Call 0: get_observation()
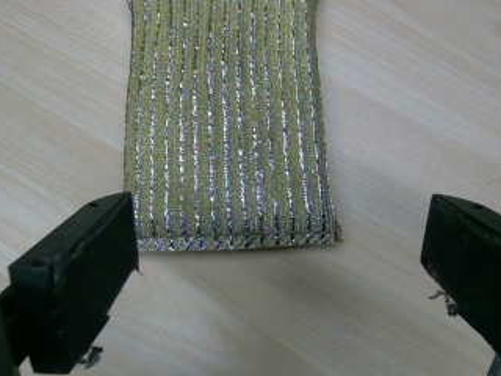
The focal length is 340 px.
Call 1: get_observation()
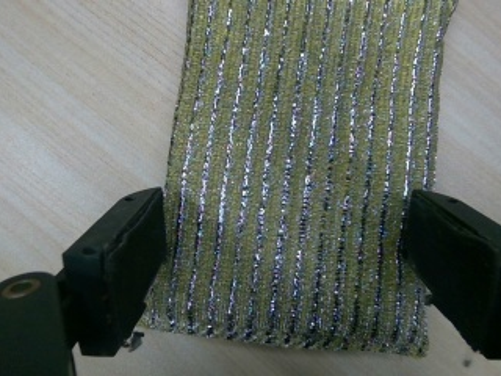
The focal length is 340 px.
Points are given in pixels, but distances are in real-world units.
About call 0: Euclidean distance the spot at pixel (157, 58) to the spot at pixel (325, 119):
86 mm
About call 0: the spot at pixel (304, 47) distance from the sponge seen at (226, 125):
54 mm
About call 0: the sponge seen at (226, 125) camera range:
159 mm
